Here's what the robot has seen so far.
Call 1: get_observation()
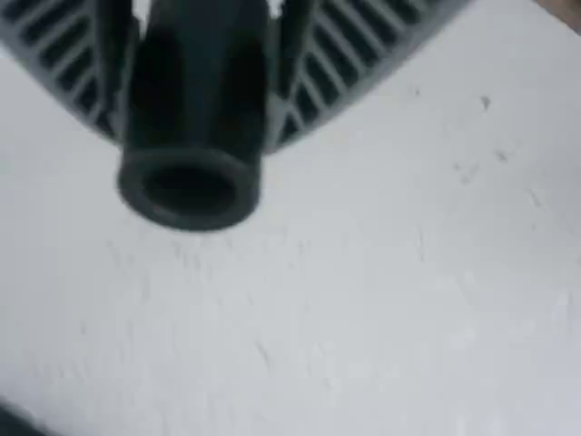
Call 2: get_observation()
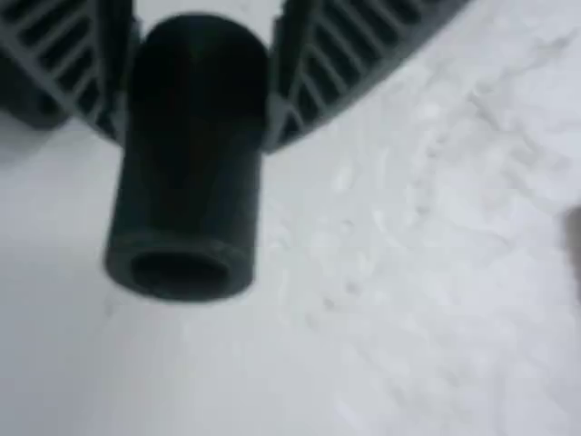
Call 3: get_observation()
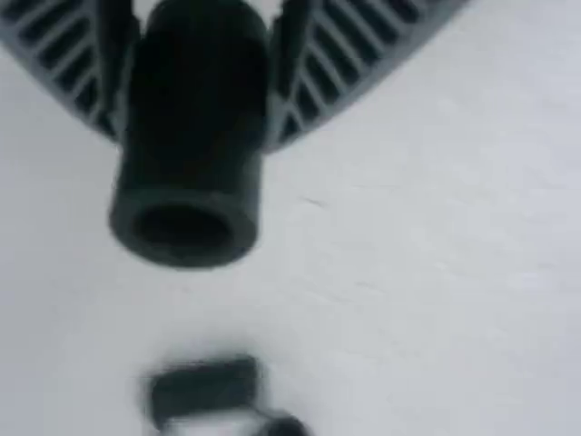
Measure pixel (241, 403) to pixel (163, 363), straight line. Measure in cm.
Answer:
4.6 centimeters.
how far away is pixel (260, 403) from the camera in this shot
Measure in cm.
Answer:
20.3 centimeters.
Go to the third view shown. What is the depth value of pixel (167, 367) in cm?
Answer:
21.4 centimeters.
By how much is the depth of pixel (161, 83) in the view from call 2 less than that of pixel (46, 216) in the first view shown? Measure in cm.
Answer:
13.8 centimeters.
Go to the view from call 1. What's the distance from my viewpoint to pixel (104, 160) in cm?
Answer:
22.7 centimeters.
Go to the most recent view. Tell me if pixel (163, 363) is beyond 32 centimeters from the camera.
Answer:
Nope.
